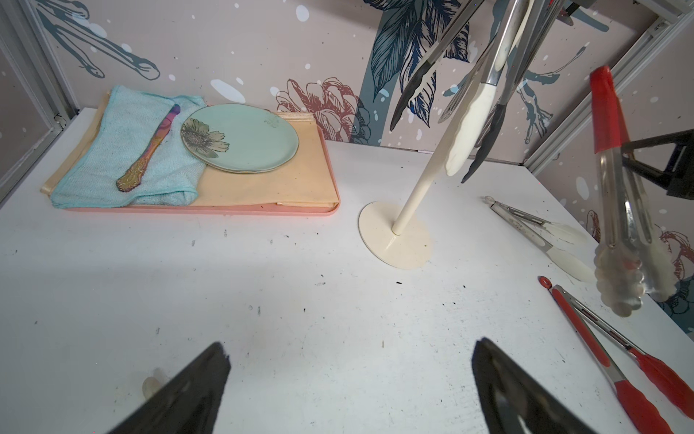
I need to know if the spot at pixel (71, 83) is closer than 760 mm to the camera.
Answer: yep
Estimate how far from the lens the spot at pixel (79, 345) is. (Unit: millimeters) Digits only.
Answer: 230
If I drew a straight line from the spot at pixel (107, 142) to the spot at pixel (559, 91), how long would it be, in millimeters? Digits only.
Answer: 1054
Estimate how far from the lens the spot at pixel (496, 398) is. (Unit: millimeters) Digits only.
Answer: 81
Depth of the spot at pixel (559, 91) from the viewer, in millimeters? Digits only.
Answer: 703
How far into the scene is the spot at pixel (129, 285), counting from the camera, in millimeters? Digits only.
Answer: 272
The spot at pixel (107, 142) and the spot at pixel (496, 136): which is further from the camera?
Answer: spot at pixel (107, 142)
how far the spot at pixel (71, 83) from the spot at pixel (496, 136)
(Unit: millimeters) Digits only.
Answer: 664
